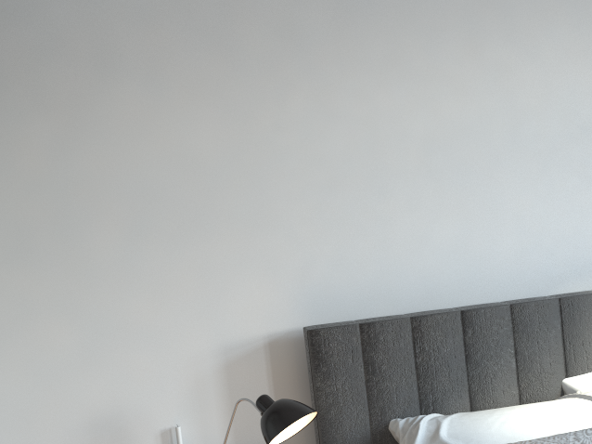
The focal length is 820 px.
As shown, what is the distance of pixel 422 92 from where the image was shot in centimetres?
279

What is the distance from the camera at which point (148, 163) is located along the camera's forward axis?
268cm

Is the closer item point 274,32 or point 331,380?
point 331,380

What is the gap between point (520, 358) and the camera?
2.64 meters

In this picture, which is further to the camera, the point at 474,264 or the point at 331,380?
the point at 474,264

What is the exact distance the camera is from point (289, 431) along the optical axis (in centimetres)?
219

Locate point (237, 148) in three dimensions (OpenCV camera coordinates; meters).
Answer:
(-0.19, -0.24, 2.71)

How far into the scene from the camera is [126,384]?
2.65m

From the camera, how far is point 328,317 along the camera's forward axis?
273 cm

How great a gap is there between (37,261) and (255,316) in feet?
2.34

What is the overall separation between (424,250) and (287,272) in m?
0.47

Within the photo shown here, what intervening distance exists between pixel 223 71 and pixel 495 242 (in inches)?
42.5

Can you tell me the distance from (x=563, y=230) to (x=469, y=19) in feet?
2.59

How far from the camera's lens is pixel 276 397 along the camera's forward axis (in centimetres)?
271

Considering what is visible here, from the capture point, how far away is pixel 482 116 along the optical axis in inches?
111

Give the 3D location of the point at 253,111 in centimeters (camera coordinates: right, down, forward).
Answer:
(-14, -36, 272)

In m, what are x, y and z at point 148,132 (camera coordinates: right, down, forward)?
(-0.47, -0.28, 2.68)

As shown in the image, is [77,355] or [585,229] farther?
[585,229]

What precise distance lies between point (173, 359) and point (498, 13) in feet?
5.21

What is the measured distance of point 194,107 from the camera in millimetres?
2698

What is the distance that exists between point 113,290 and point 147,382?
12.5 inches
